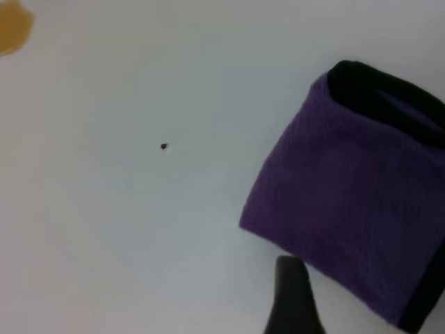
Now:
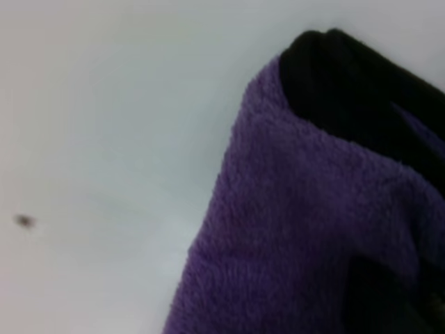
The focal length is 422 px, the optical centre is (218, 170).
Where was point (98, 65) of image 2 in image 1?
[180, 74]
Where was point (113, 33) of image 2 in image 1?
[186, 57]
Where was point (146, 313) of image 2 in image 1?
[216, 189]
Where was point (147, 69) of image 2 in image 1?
[204, 72]
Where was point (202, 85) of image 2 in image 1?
[231, 76]
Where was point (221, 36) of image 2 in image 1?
[237, 51]
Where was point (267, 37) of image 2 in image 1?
[259, 48]
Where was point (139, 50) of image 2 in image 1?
[199, 64]
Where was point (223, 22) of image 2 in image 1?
[238, 45]
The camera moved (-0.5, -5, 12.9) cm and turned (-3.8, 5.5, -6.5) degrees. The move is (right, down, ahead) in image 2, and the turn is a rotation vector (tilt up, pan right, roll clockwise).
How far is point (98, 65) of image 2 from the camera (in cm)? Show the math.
In image 1: (180, 74)
Lens distortion: small
Corrected for the turn = (180, 74) rotated by (3.8, -5.5, 6.5) degrees = (151, 37)
Disparity in x = 151 − 98 = 53 px
Pixels from centre = 151 − 218 = -67 px
Depth = (focal length × move right − pixels from centre × move ahead) / disparity = (422 × (-0.5) − (-67) × 12.9) / 53 = (-211 − (-864.3)) / 53 = 653.3 / 53 = 12.3 cm
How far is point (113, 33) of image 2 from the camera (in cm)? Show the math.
In image 1: (186, 57)
Lens distortion: small
Corrected for the turn = (186, 57) rotated by (3.8, -5.5, 6.5) degrees = (159, 20)
Disparity in x = 159 − 113 = 46 px
Pixels from centre = 159 − 218 = -59 px
Depth = (focal length × move right − pixels from centre × move ahead) / disparity = (422 × (-0.5) − (-59) × 12.9) / 46 = (-211 − (-761.1)) / 46 = 550.1 / 46 = 12.0 cm
